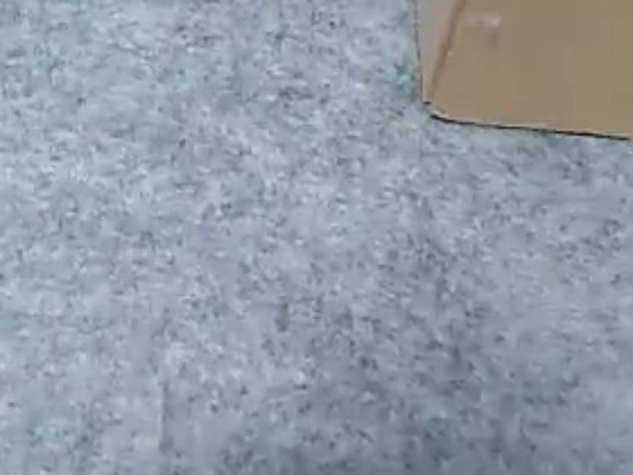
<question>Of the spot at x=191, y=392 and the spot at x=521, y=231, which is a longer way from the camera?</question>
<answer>The spot at x=521, y=231.</answer>
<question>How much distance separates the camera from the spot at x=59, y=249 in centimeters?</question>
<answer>20.7 cm.</answer>
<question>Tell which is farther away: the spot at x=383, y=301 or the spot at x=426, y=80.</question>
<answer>The spot at x=426, y=80.</answer>
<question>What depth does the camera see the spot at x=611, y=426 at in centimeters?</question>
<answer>20.3 cm.</answer>
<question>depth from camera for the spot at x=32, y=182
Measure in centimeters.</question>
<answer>21.7 cm.</answer>
